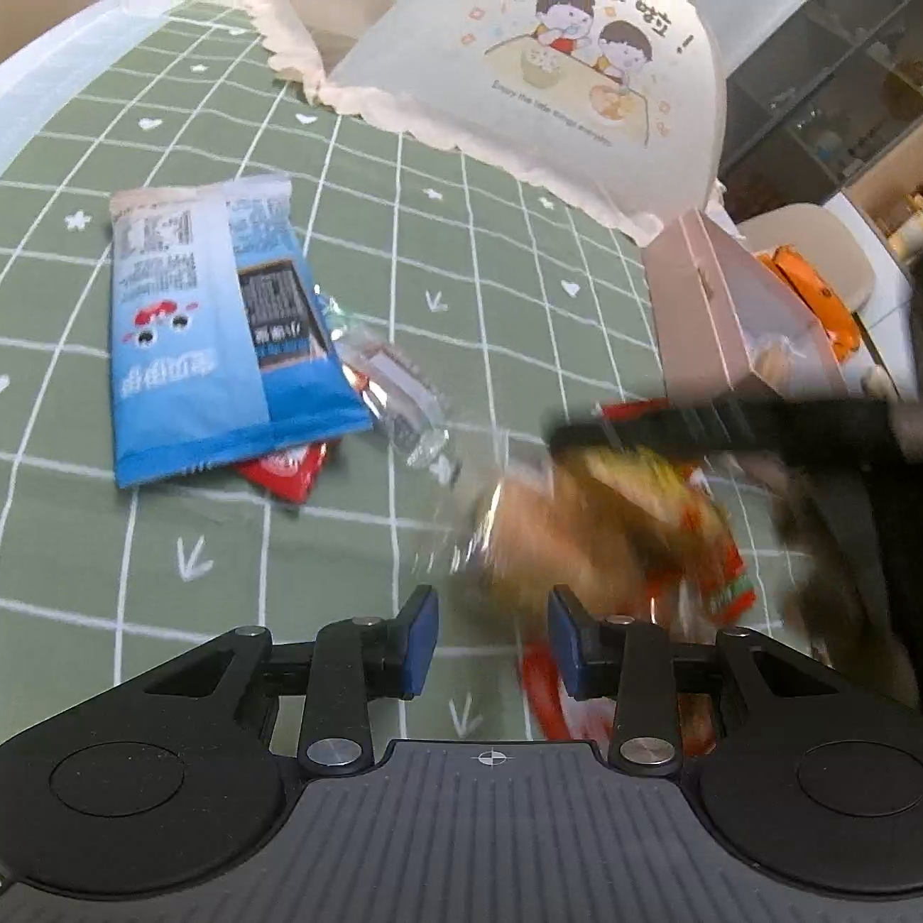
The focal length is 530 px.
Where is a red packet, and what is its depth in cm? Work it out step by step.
Position in the image: (289, 472)
Endpoints: (280, 450), (294, 503)
Apparent size = sqrt((294 - 280)^2 + (503 - 450)^2) = 55 px
Actual size: about 1.9 cm
Depth = focal length * actual size / apparent size = 530 * 1.9 / 55 = 18.3 cm
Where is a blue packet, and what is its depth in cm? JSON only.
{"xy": [226, 370], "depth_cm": 16.7}
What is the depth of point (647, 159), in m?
0.409
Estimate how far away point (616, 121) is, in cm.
38.5
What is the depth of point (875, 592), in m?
0.146
